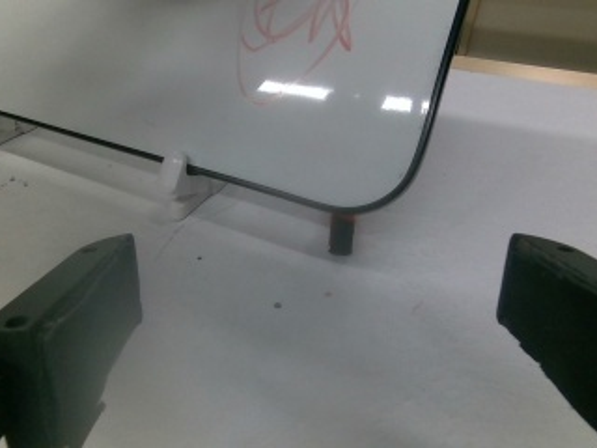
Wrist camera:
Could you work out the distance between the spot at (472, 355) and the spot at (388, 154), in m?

0.08

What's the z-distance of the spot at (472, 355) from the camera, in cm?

15

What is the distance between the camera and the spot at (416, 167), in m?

0.16

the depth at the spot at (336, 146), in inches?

7

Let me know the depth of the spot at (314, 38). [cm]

18

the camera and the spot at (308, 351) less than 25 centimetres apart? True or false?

true

